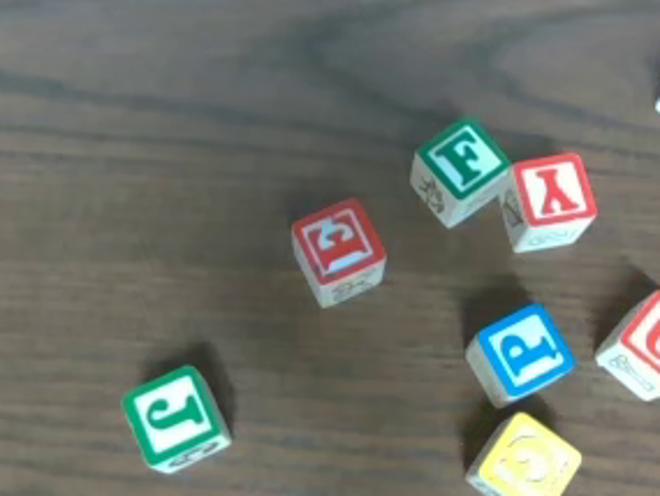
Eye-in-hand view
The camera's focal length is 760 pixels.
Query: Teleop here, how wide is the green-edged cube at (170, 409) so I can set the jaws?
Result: 3.2 centimetres
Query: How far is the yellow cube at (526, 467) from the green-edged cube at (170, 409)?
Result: 13.6 centimetres
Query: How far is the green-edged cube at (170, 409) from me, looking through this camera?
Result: 28.4 centimetres
